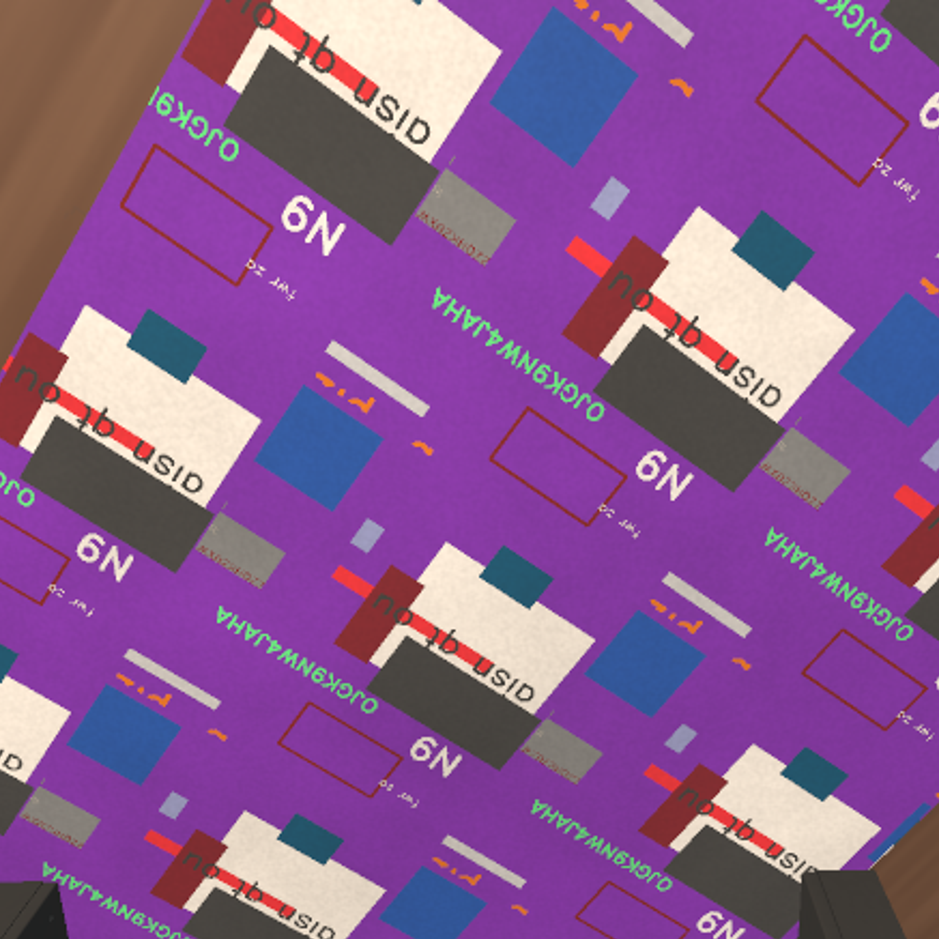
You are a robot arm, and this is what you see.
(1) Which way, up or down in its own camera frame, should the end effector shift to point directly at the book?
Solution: Up in the wrist-cam view.
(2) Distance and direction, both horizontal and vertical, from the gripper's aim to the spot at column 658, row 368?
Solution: You'd go 2.4 cm to the right and 3.9 cm up.
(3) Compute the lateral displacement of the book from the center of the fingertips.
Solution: About 1.1 cm to the right.
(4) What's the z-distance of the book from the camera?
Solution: It's 14.2 cm away.
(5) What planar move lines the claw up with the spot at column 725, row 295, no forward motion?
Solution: Move the gripper 3.2 cm to the right and 4.8 cm up.
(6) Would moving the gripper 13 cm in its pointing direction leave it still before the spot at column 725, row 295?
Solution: No.
